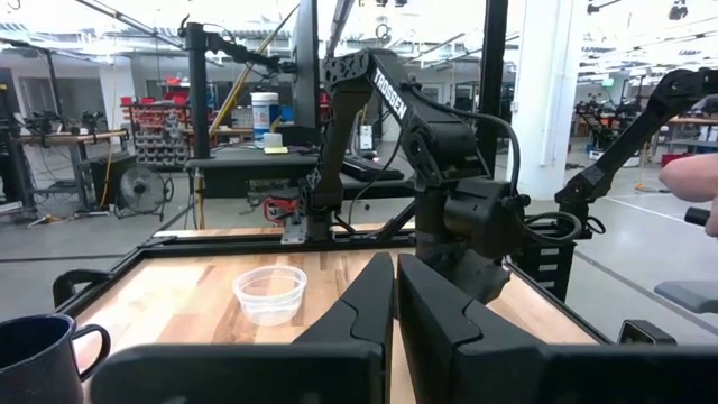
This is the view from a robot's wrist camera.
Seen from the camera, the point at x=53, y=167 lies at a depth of 3.6m.
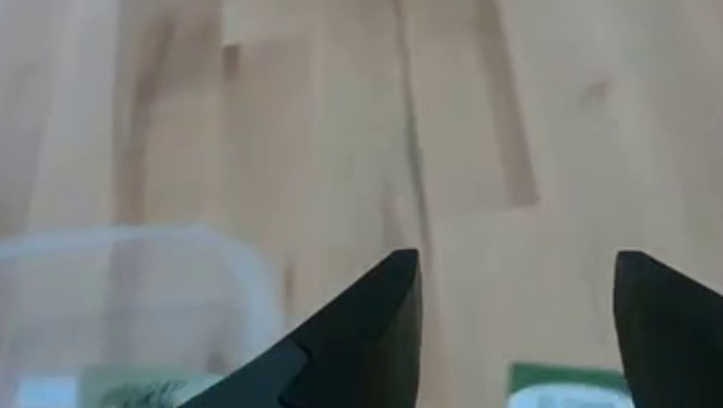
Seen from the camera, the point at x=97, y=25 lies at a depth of 0.4m.
